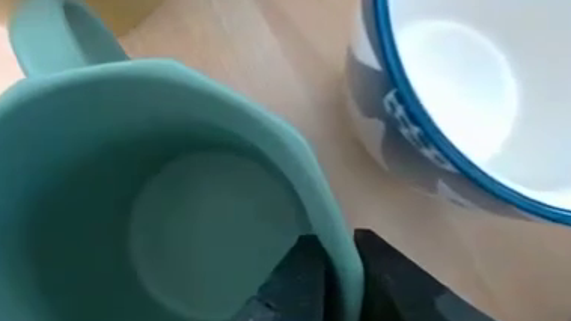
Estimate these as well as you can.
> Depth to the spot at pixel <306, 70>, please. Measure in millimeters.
The depth is 216mm.
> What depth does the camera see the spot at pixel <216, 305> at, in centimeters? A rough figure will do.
I'd say 14cm.
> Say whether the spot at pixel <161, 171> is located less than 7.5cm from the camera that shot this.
no
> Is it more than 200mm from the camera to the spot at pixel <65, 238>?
no
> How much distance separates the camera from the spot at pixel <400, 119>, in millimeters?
Around 98mm.
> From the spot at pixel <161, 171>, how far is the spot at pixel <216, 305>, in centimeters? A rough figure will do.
It comes to 4cm.
